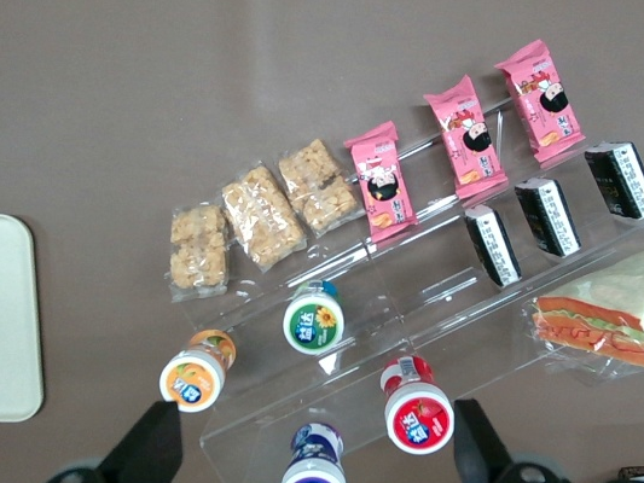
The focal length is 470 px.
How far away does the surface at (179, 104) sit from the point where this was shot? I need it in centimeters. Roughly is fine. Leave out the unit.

57

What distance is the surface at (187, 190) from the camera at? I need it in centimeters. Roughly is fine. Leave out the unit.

58

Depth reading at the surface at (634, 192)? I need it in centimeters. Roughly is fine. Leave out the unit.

42

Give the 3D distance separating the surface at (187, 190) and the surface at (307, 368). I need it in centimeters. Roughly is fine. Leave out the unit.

27

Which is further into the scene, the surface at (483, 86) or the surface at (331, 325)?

surface at (483, 86)

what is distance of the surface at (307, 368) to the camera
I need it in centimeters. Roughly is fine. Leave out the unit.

61

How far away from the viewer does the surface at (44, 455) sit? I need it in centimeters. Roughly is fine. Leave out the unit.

63

